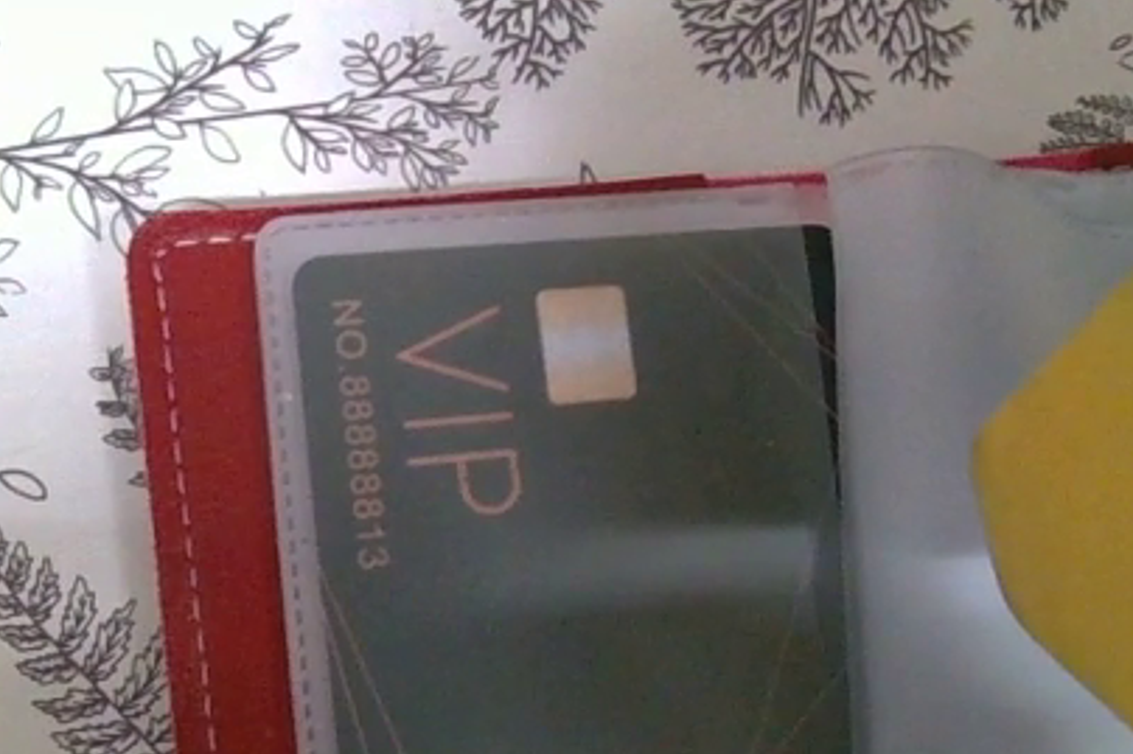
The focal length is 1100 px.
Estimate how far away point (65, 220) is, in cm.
11.2
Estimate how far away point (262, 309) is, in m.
0.102
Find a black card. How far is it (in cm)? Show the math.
Pixel: (573, 480)
Edge pixels: (334, 735), (845, 693)
Apparent size = sqrt((845 - 334)^2 + (735 - 693)^2) = 513 px
Actual size ≈ 4.7 cm
Distance from the camera = focal length * actual size / apparent size = 1100 * 4.7 / 513 = 10.1 cm
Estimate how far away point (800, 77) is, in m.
0.119
